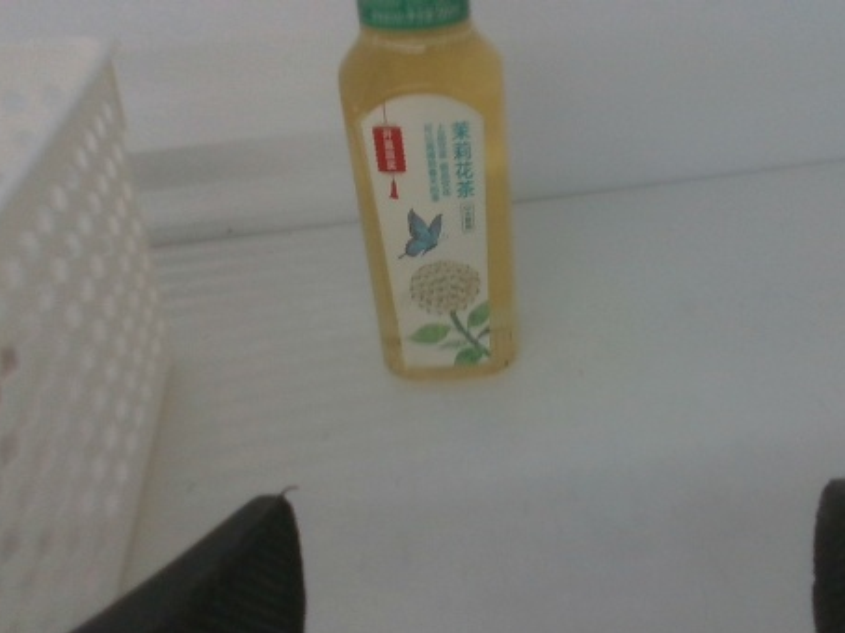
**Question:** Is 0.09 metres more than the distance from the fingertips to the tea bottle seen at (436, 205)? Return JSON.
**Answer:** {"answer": false}

